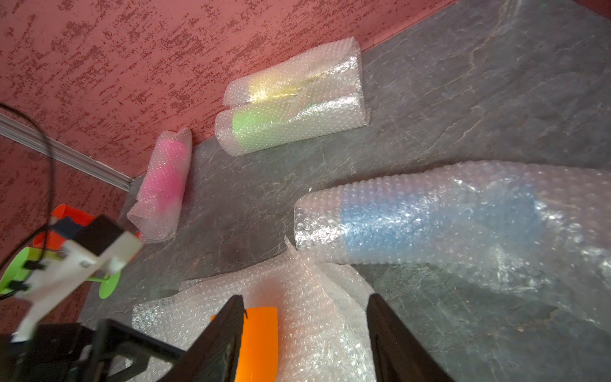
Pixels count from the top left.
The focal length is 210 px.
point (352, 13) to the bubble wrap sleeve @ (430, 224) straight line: 442 millimetres
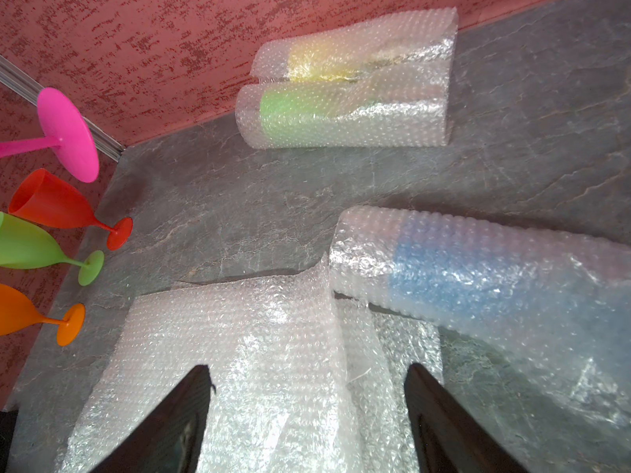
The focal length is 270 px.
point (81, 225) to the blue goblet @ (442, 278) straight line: 613 millimetres
